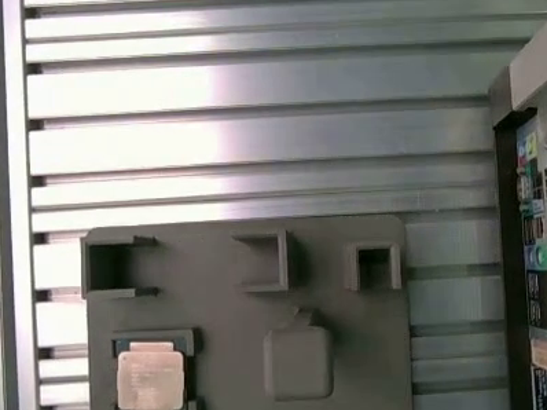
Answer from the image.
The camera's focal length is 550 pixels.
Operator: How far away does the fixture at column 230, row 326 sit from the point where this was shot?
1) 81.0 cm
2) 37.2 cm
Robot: 2
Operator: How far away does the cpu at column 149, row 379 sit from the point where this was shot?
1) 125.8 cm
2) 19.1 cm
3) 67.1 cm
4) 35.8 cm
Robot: 4
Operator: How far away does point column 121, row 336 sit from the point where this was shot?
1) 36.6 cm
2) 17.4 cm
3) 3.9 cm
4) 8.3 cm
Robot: 1
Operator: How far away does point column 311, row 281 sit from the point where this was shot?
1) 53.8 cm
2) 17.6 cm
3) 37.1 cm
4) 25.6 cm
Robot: 3
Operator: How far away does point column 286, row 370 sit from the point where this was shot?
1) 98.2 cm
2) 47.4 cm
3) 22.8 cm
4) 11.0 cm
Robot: 3
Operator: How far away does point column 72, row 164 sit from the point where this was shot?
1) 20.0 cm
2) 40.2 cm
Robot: 2
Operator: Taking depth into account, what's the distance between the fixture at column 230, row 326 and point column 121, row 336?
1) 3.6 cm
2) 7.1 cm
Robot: 2
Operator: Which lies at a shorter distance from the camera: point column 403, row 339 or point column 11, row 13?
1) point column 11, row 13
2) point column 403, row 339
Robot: 2
